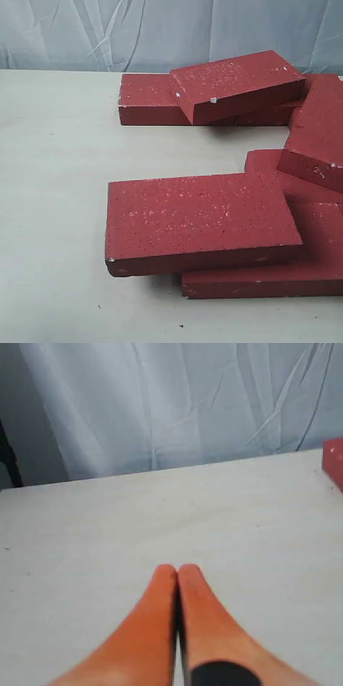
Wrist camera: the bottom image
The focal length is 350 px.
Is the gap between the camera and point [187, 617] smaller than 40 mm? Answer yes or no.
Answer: no
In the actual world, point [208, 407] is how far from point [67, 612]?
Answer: 464 mm
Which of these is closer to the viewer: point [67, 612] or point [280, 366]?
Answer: point [67, 612]
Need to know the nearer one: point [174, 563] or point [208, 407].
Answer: point [174, 563]
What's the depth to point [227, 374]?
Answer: 645 mm
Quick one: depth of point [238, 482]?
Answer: 601 mm
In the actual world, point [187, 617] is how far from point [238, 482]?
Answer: 534 mm
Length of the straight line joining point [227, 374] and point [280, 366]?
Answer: 95 mm
